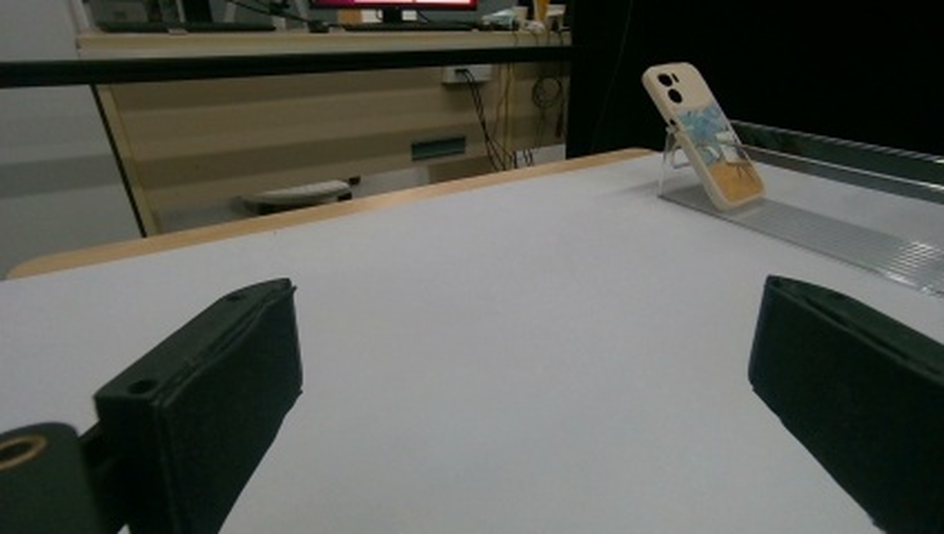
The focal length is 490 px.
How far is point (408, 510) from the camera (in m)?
0.188
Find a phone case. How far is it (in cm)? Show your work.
Location: (673, 83)
Edge pixels: (664, 65), (744, 203)
Size in the image = √((744 − 664)² + (203 − 65)²) = 160 px
Real size ≈ 16.7 cm
Depth = focal length × real size / size in the image = 490 × 16.7 / 160 = 51.1 cm
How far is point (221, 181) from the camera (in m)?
1.365
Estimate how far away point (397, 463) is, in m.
0.208
